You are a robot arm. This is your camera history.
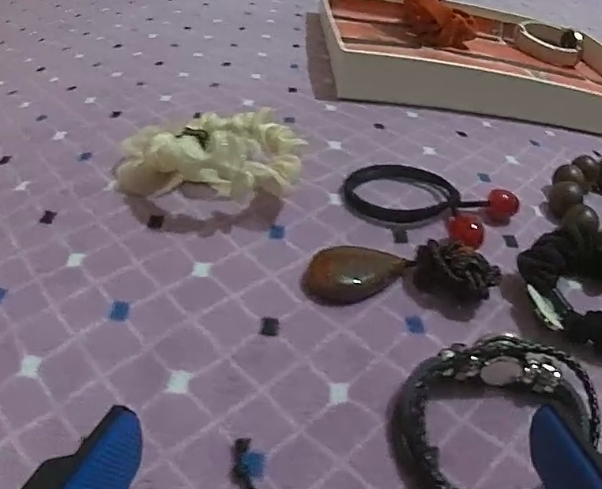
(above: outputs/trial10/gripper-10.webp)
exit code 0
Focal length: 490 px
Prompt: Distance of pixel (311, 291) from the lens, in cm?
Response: About 18.1 cm.

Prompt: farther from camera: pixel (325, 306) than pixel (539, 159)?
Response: No.

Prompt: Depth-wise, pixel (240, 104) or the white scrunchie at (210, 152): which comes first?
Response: The white scrunchie at (210, 152) is closer to the camera.

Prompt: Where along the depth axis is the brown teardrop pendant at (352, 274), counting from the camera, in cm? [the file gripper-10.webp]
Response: I'd estimate 17.9 cm.

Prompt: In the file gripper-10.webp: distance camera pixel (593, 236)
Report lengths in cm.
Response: Maybe 19.9 cm.

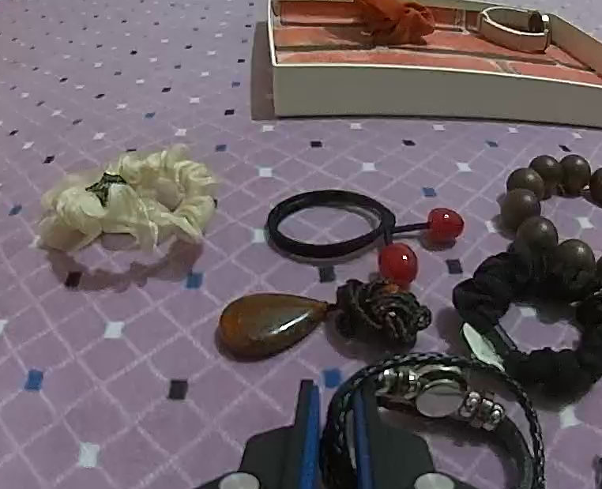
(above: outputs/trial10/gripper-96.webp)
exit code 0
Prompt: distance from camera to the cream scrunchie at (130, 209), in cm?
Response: About 17.0 cm from the camera.

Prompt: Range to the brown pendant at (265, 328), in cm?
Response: 16.4 cm, roughly.

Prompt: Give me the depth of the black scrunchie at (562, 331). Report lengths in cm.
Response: It's 16.5 cm away.

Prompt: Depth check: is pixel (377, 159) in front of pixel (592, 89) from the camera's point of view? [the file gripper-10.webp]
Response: Yes.

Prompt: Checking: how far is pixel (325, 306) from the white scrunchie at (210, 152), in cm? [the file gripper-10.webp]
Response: Roughly 7.2 cm.

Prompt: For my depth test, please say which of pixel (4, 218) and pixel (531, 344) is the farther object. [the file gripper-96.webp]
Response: Probably pixel (4, 218).

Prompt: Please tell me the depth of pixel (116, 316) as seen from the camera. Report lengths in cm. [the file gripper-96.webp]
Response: Its depth is about 17.5 cm.

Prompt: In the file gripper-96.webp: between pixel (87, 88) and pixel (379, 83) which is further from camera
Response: I'd go with pixel (87, 88).

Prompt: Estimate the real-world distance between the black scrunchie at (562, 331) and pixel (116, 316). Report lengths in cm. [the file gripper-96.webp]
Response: approx 17.0 cm

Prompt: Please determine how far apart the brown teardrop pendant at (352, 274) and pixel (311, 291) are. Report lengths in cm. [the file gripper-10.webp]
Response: Looks like 1.6 cm.

